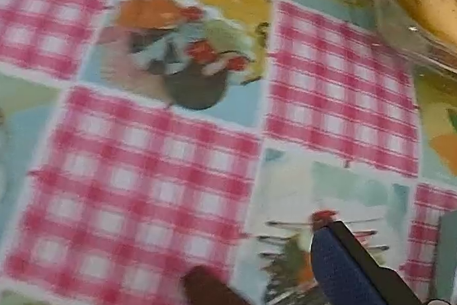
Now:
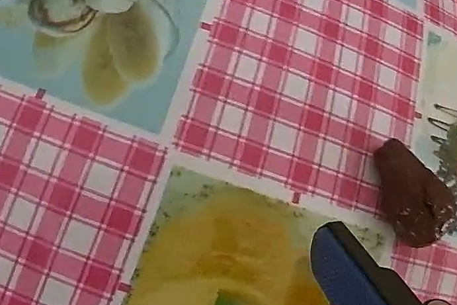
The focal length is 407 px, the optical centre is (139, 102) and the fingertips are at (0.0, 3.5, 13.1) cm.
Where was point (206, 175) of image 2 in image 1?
[28, 296]
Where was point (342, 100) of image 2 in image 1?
[156, 231]
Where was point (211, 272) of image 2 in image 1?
out of view
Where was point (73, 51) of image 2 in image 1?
out of view
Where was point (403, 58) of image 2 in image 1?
[231, 181]
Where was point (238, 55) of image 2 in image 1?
[59, 197]
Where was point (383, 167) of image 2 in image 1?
[184, 293]
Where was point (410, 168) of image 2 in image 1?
[208, 294]
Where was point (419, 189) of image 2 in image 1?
out of view
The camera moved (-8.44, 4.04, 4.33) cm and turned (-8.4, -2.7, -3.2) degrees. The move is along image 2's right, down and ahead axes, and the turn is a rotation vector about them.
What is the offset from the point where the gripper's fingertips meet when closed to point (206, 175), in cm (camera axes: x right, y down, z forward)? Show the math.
Same point in image 1: (28, 296)
Lens distortion: too large to triangulate
Estimated depth: about 17.0 cm
Right of the camera = (x - centre x) * depth / focal length = (206 - 139) * 17.0 / 407 = 2.8 cm
Down from the camera = (y - centre y) * depth / focal length = (175 - 102) * 17.0 / 407 = 3.0 cm
Offset = (right, down, depth) - fingertips = (2.8, 3.0, 17.0) - (0.0, 3.5, 13.1) = (2.8, -0.5, 3.9) cm
Is that point where the fingertips would close? no
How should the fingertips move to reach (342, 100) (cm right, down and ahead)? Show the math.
Same point in image 1: (156, 231)
Lens distortion: too large to triangulate
Estimated depth: about 18.4 cm
Right of the camera: about 10.1 cm
Down from the camera: about -0.1 cm
Offset = (right, down, depth) - fingertips = (10.1, -0.1, 18.4) - (0.0, 3.5, 13.1) = (10.1, -3.6, 5.3) cm
Is that point where the fingertips would close? no
